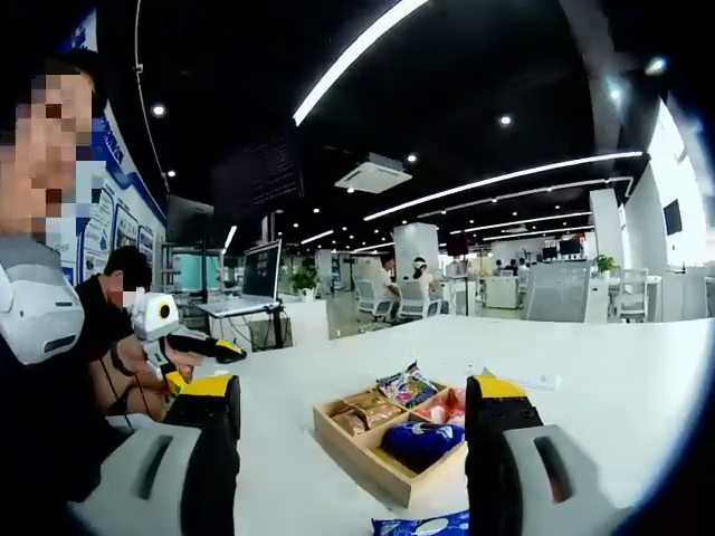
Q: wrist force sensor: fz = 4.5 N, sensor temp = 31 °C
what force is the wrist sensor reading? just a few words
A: 4.5 N
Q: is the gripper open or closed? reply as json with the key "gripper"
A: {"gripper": "open"}
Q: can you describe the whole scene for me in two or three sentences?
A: it's a big open office with a dark ceiling, bright strip lights and people sitting at desks in the background. up close there's a white table with a divided wooden box holding some colorful packets. on the left there are people near the table, and one of them has a handheld gripper device.
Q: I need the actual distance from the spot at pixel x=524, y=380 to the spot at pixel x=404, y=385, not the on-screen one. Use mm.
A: about 284 mm
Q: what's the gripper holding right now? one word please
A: nothing
